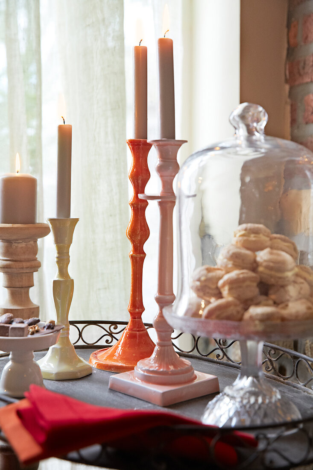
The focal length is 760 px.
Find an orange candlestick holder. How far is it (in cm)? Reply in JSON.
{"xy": [138, 238], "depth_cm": 104.1}
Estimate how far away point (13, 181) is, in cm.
104.7
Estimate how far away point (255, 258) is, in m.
0.812
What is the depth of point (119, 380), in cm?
92.1
